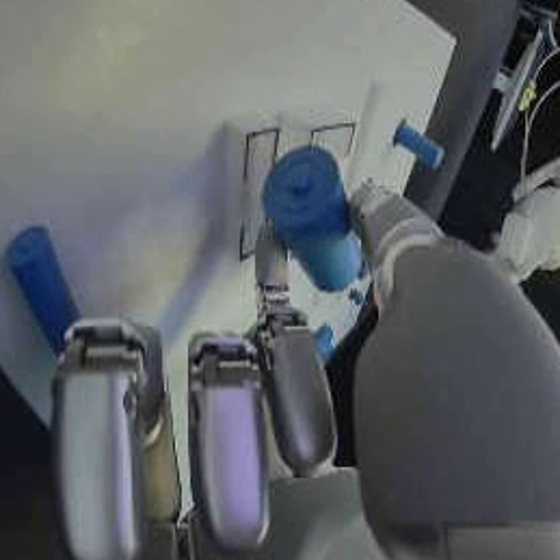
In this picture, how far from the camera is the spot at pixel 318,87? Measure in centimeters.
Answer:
~14.9 cm
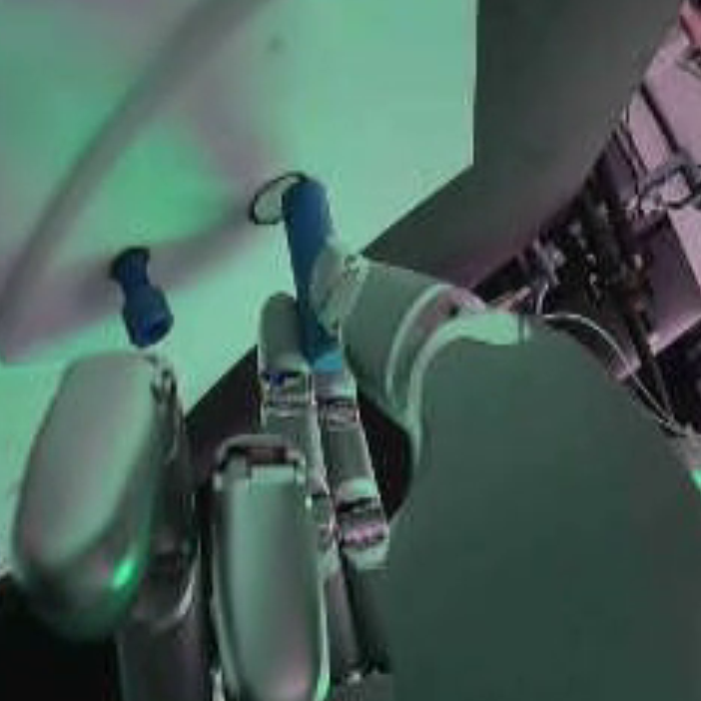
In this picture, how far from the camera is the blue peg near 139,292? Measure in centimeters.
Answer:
~10.7 cm
